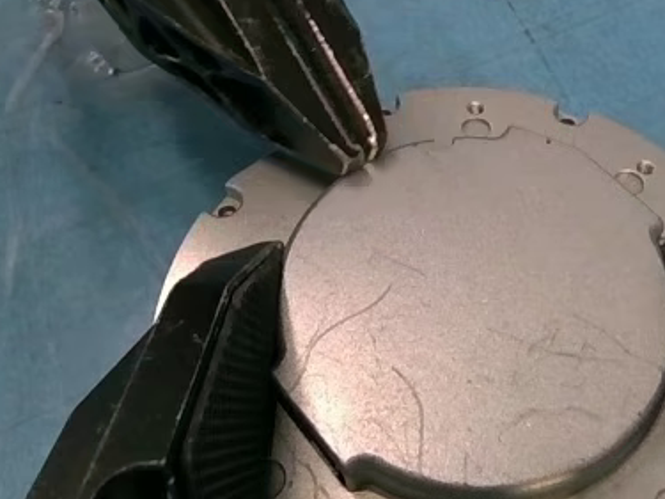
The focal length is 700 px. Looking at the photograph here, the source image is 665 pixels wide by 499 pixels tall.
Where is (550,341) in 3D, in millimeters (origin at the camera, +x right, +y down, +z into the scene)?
(28, 12, 89)

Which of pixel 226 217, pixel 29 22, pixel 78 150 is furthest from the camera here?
pixel 29 22

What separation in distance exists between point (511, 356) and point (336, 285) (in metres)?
0.026

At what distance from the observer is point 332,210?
0.105 meters

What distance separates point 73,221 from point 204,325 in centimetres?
9.9

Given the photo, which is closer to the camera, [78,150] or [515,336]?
[515,336]

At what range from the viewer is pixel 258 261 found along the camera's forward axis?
9.5 centimetres

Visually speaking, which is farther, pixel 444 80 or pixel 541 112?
pixel 444 80

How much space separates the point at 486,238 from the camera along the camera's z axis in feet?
0.325

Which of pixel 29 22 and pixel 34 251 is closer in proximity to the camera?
pixel 34 251

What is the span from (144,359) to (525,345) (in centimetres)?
4.6

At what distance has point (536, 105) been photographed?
4.75 inches

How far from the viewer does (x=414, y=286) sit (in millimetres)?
96

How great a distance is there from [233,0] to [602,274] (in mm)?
67

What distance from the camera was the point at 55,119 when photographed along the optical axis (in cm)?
18.5

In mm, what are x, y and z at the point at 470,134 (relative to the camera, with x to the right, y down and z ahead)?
(24, -20, 118)

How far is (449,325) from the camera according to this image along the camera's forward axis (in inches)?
3.63

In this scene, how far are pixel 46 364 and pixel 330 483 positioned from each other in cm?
8.2

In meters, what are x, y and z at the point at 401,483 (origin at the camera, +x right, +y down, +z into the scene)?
(0.008, 0.027, 0.083)

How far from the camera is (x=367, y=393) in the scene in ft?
0.291

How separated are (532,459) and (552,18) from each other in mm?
145

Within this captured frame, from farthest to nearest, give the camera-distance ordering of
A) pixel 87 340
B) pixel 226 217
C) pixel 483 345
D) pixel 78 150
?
pixel 78 150
pixel 87 340
pixel 226 217
pixel 483 345

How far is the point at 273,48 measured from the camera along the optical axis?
0.336 feet
